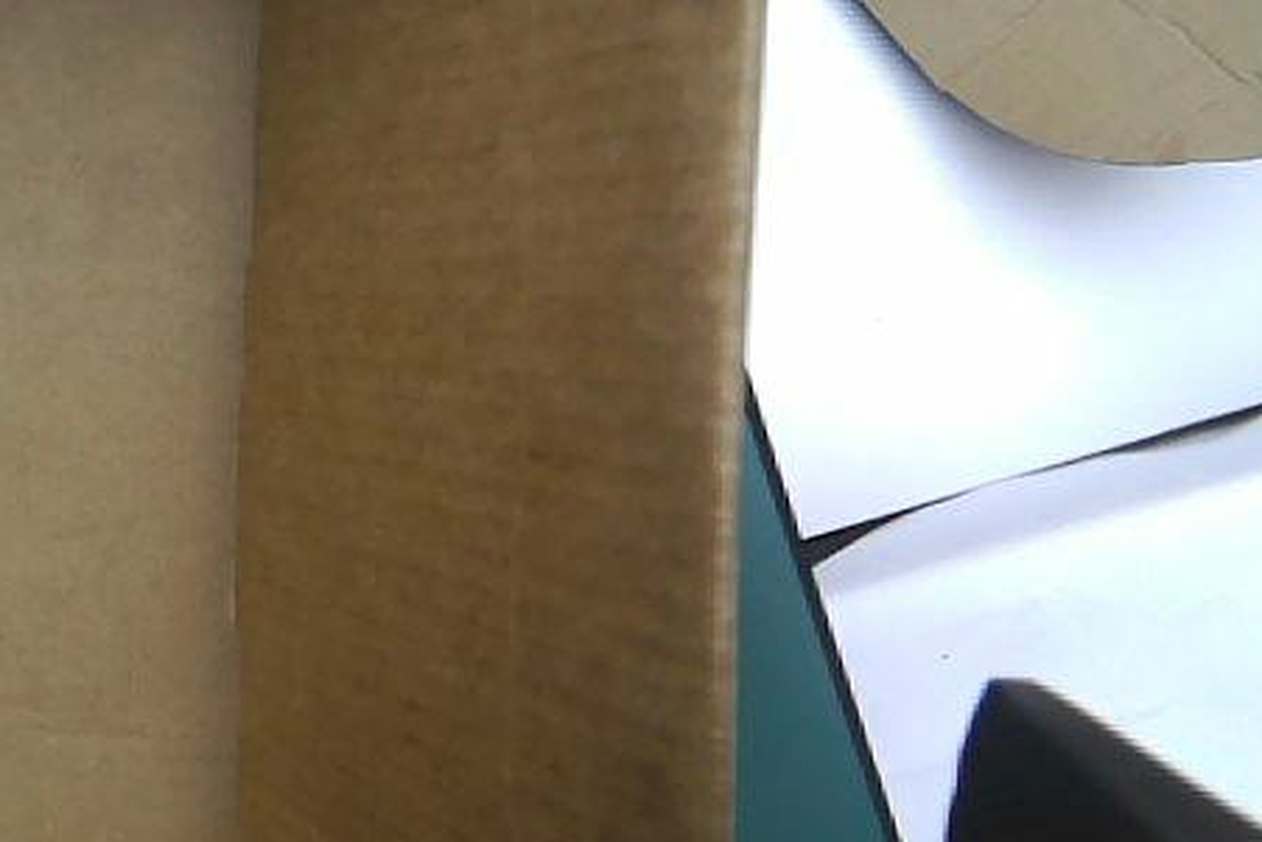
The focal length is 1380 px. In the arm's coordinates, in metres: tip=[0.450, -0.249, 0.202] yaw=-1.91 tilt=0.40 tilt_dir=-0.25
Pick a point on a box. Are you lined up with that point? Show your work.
Box: pixel (183, 342)
Where the gripper would land: (471, 612)
Error right in the picture ≈ -0.053 m
Error up in the picture ≈ 0.048 m
Picture right, in the arm's axes = (cos(yaw), sin(yaw)) = (cos(-1.91), sin(-1.91)) = (-0.333, -0.943)
Picture up, in the arm's axes = (-sin(yaw), cos(yaw)) = (0.943, -0.333)
Move = error right × picture right + error up × picture up = -0.053 × (-0.333, -0.943) + 0.048 × (0.943, -0.333) = (0.063, 0.034) m
New position = tip + move = (0.450, -0.249) + (0.063, 0.034) = (0.513, -0.215) m
Length of the move = √(0.063² + 0.034²) = 0.072 m
Lined up (within 0.02 m)? 0.072 ≥ 0.02, so no
